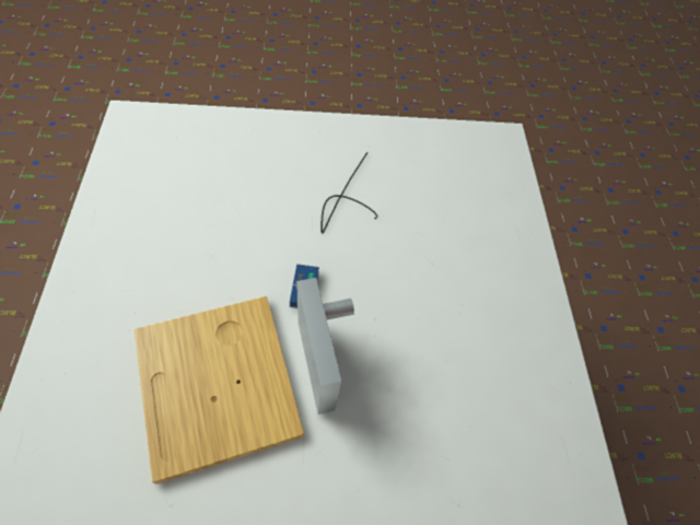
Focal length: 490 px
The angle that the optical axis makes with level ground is 59 degrees.
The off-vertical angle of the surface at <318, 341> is 90 degrees.
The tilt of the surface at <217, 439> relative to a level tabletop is 0 degrees.
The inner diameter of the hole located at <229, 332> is 0.03 meters.
